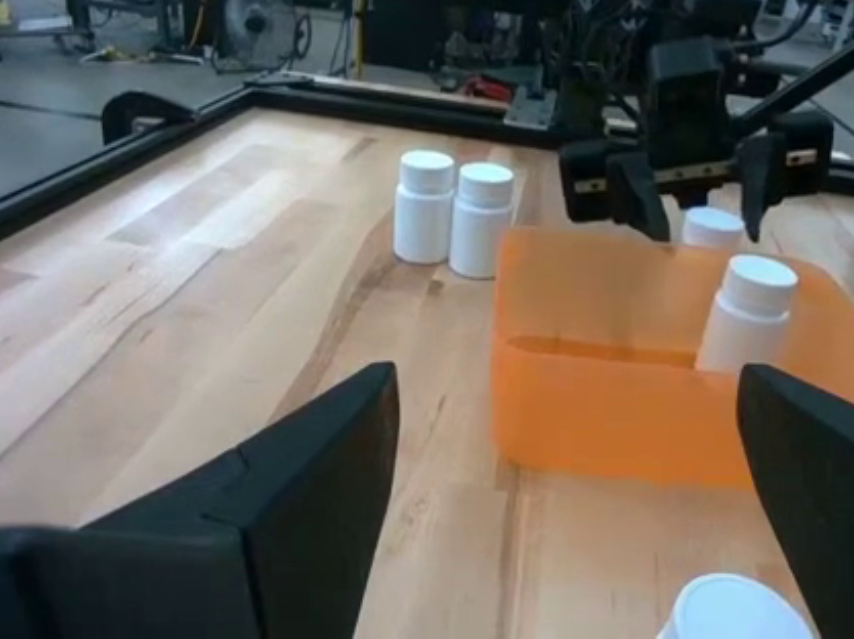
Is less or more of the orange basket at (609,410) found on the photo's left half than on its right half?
less
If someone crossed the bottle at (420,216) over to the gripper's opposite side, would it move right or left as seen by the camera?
right
